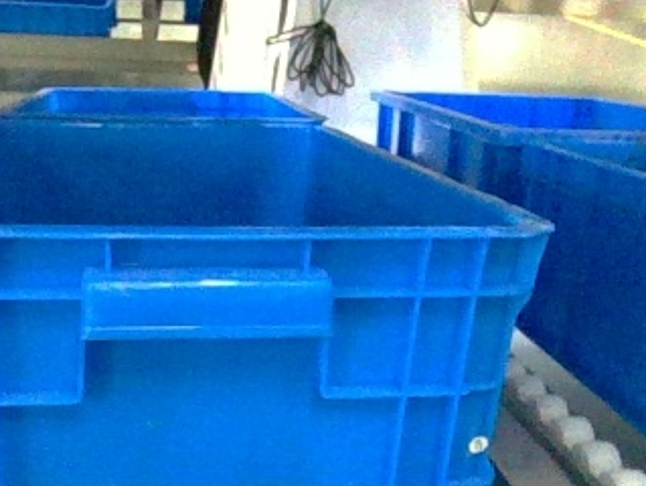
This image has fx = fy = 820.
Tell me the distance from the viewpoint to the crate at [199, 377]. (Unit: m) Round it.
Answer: 0.35 meters
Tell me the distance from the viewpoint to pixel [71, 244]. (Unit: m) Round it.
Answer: 0.32 meters
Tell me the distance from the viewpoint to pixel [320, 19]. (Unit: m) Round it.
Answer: 1.53 meters
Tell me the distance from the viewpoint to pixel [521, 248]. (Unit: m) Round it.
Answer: 0.38 meters
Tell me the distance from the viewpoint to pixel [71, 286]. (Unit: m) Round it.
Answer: 0.33 meters
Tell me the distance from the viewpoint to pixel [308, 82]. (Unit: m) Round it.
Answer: 1.52 meters
